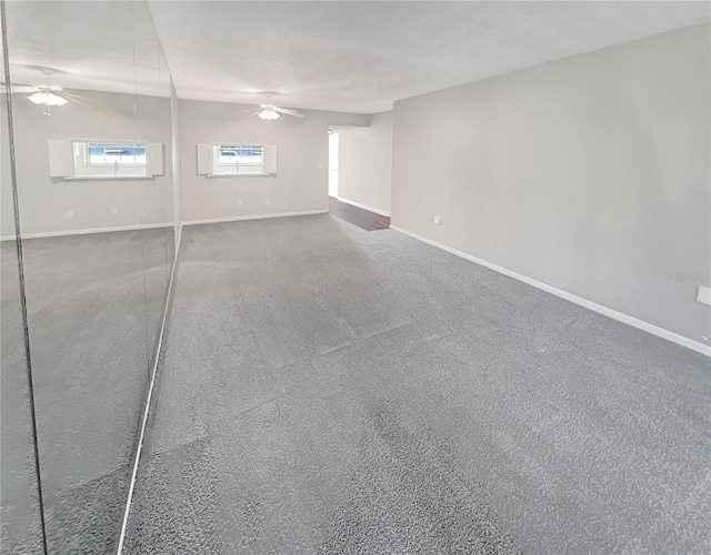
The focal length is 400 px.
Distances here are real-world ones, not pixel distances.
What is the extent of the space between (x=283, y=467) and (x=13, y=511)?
50.7 inches

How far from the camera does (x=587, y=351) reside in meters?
3.14

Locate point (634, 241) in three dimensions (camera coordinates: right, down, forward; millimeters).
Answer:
(2517, -325, 3590)

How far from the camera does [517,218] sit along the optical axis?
16.0 feet

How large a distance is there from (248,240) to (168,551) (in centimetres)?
549

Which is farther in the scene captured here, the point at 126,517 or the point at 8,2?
the point at 126,517

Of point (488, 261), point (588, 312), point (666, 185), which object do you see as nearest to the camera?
point (666, 185)

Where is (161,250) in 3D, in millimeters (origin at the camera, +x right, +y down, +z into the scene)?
(-1606, -225, 3301)

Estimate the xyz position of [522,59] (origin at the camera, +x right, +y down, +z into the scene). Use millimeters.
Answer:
(1721, -2247, 4102)

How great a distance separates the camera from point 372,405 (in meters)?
2.37

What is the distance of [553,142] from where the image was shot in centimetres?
429

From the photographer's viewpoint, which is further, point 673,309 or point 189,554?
point 673,309

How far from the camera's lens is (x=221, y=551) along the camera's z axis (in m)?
1.47

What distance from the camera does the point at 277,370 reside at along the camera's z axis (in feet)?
9.01

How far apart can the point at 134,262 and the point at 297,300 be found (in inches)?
82.3

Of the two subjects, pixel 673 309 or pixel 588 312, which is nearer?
pixel 673 309

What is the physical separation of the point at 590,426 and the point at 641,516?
60 centimetres

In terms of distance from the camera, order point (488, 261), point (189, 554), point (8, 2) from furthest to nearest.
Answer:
point (488, 261), point (189, 554), point (8, 2)

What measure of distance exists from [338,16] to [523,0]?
1.26 m

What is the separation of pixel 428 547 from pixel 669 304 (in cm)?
314

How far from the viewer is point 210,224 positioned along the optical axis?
7.85 metres

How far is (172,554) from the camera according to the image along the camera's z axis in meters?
1.45

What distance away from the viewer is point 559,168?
4258 millimetres
